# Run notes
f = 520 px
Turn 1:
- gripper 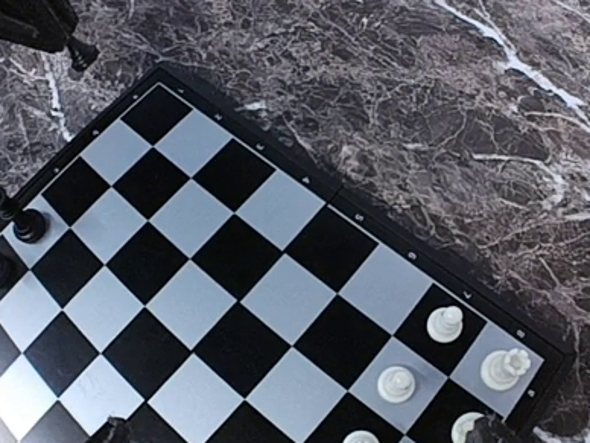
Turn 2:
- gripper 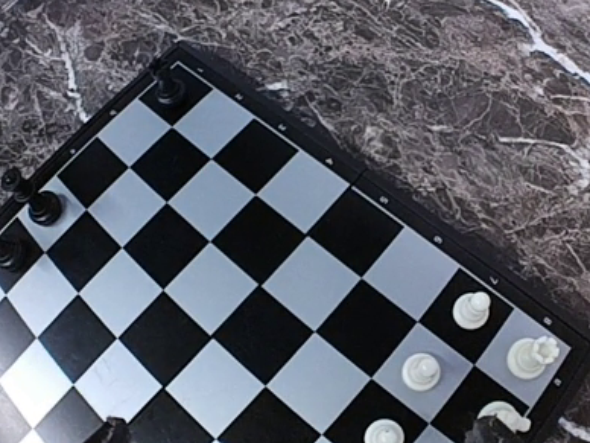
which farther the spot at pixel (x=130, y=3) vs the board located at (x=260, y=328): spot at pixel (x=130, y=3)
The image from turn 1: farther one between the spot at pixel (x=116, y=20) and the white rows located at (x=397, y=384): spot at pixel (x=116, y=20)
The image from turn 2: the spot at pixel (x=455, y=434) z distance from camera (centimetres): 20
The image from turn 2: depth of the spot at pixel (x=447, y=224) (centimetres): 25
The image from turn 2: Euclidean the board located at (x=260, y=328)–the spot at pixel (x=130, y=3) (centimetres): 25
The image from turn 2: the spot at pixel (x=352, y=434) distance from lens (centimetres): 20
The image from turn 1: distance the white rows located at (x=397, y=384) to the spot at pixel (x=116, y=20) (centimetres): 31
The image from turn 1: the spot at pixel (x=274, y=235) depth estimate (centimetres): 25
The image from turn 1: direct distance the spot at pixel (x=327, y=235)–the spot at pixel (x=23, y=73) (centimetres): 25
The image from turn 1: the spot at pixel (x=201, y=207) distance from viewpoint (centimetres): 26
